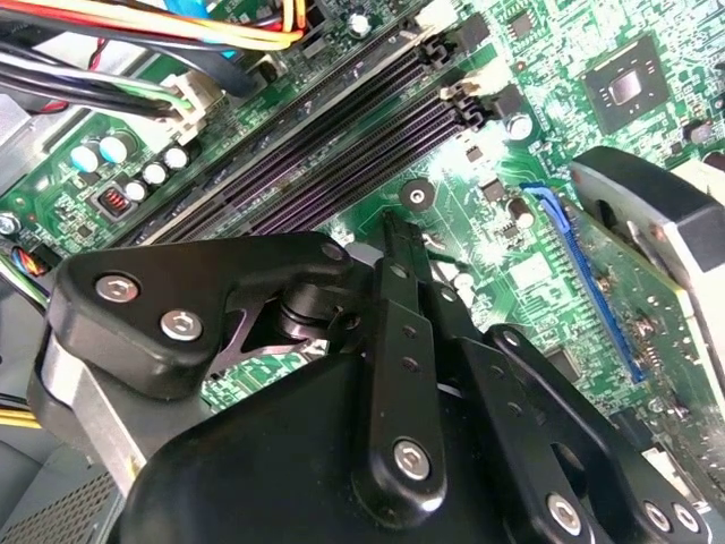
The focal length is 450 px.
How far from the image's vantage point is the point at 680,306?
0.092 metres

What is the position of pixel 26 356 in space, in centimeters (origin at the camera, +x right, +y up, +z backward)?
(-14.7, -3.8, -19.4)

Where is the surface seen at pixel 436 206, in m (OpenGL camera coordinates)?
(0.026, 0.022, -0.156)

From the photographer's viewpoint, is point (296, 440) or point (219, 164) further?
point (219, 164)

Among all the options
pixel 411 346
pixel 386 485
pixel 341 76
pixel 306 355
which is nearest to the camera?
pixel 386 485

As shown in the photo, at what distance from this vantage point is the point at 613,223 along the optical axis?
0.385 feet

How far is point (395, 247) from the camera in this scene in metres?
0.134

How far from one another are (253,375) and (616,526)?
0.145 meters

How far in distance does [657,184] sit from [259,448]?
9.6cm

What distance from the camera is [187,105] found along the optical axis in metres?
0.114

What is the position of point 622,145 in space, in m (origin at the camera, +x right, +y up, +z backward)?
(0.087, 0.041, -0.147)

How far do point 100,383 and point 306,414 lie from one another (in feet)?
0.110

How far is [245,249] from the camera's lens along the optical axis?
10.1 centimetres

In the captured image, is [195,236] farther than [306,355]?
No

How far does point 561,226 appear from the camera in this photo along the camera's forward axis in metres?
0.144

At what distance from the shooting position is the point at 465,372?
93 millimetres

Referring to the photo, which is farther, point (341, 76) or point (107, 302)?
point (341, 76)

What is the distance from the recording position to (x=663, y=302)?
101 mm

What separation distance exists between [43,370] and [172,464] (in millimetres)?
40

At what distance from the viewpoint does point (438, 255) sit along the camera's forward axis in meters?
0.166

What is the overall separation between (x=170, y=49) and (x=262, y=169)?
0.055m

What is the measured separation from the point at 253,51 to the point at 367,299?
71 millimetres

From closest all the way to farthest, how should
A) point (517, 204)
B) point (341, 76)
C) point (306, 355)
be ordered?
1. point (341, 76)
2. point (517, 204)
3. point (306, 355)
